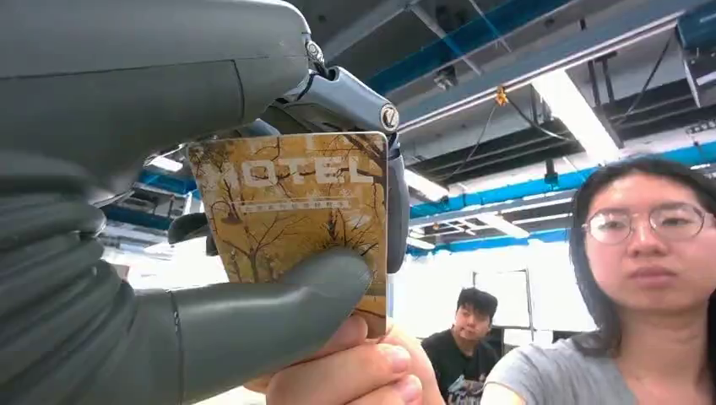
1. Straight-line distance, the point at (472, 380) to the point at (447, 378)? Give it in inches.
roughly 5.5 inches
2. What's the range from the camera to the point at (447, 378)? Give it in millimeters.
roughly 1705 millimeters
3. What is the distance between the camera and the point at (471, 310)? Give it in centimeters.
roughly 176.6 centimeters
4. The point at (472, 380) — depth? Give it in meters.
roughly 1.741 meters
